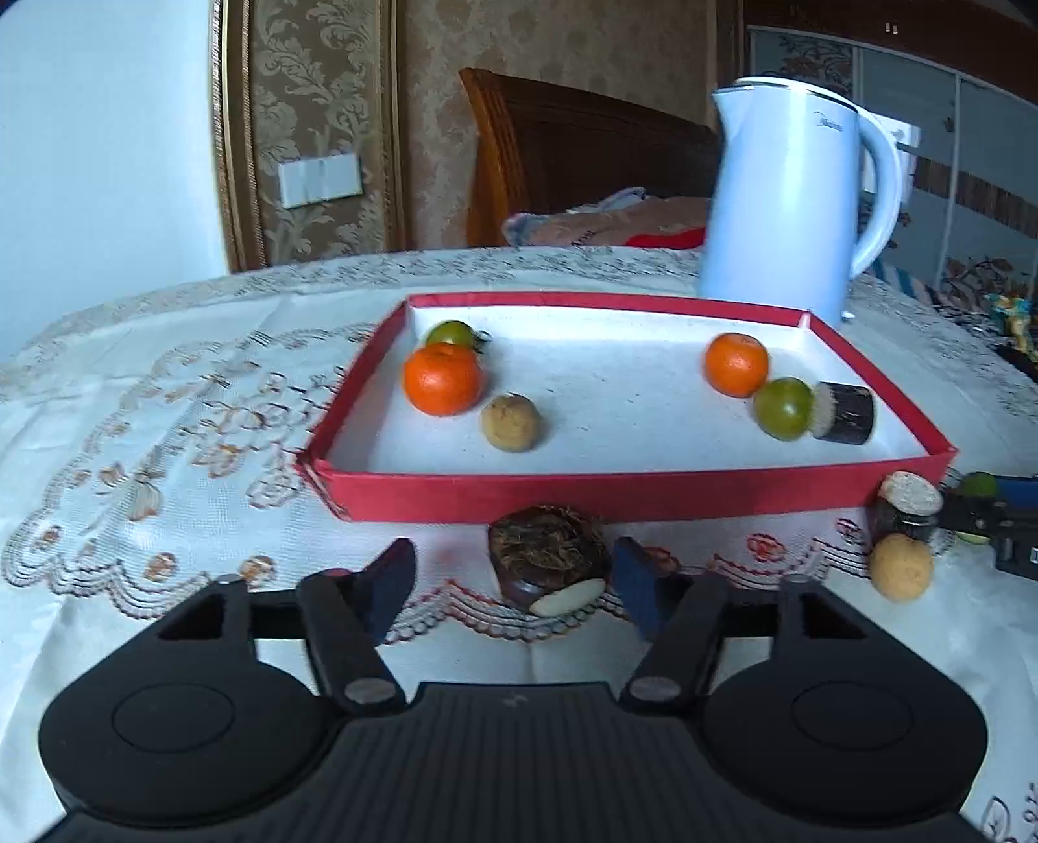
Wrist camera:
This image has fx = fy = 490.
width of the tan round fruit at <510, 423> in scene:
2.8 centimetres
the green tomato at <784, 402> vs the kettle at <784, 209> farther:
the kettle
